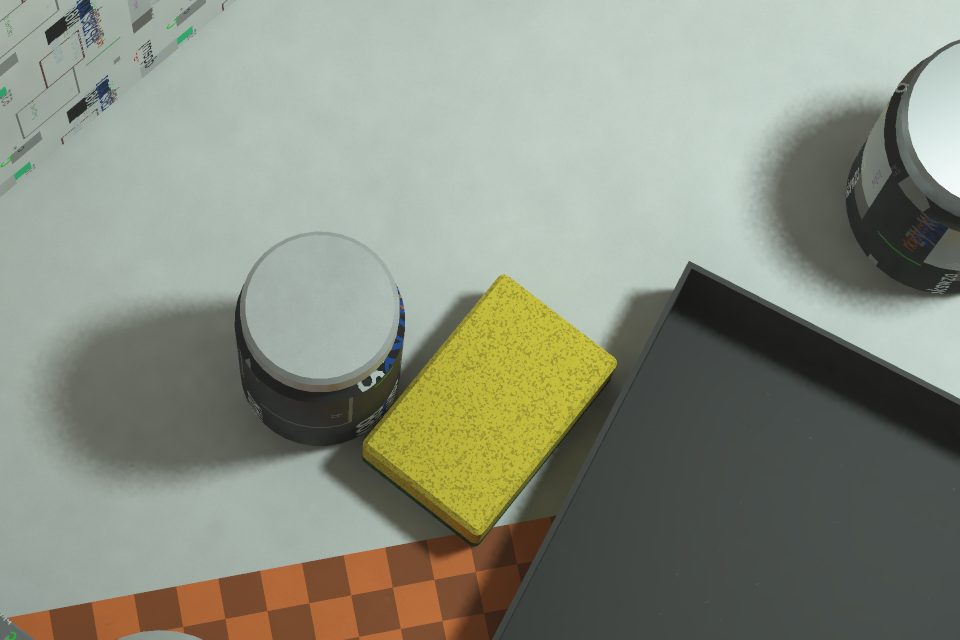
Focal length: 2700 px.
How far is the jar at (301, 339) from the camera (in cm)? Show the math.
Real span ~ 6.3 cm
Opposite edges: (236, 339), (403, 339)
Span in pixels = 403 - 236 = 167 px
Distance = focal length * real span / span in pixels = 2700 * 6.3 / 167 = 101.9 cm
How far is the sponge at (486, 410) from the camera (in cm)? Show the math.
Real span ~ 9.4 cm
Opposite edges: (414, 501), (561, 317)
Span in pixels = sqrt((561 - 414)**2 + (501 - 317)**2) = 236 px
Distance = focal length * real span / span in pixels = 2700 * 9.4 / 236 = 107.5 cm
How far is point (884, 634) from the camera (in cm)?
107.8
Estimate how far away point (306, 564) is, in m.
1.076
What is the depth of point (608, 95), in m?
1.136
